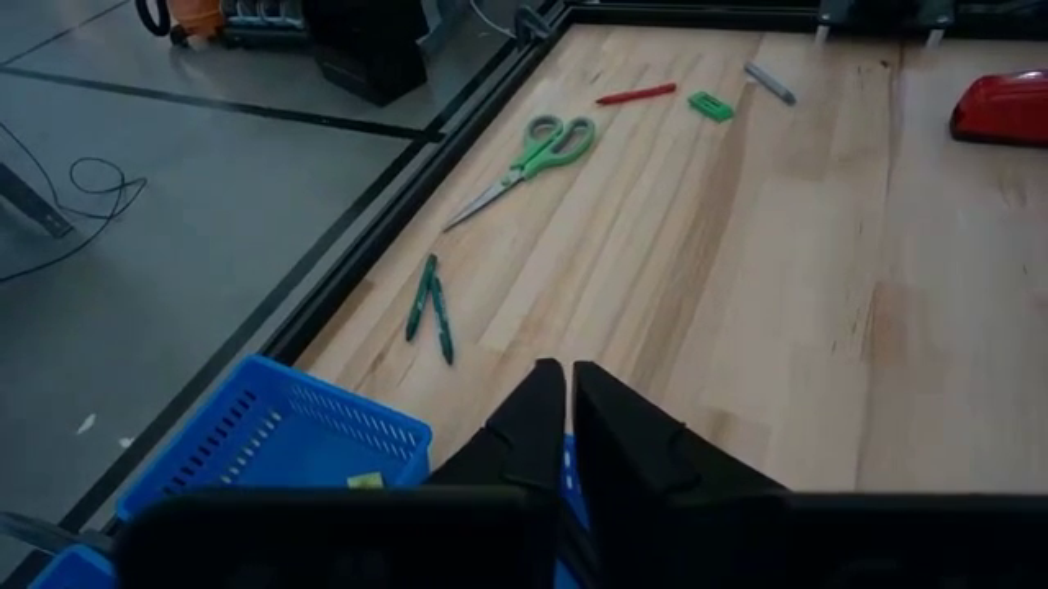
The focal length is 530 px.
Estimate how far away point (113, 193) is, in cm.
226.5
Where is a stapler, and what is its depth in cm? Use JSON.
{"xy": [1002, 108], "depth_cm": 42.9}
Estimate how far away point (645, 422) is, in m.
0.08
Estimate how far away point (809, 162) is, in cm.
46.8
